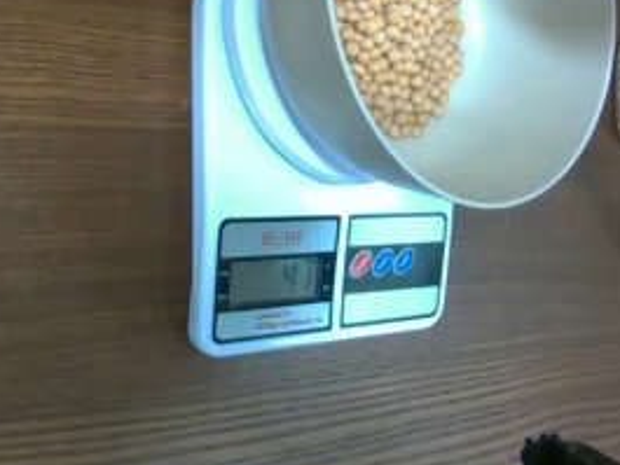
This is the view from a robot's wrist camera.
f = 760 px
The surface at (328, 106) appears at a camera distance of 278 mm.
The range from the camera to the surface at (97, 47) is 304 mm.
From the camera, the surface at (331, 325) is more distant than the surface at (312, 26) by 110 mm.
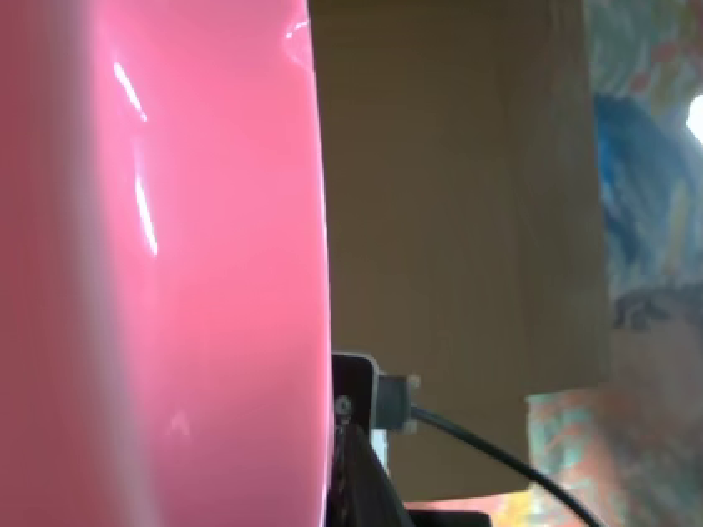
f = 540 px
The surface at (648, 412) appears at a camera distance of 2428 mm.
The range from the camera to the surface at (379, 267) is 778 mm.
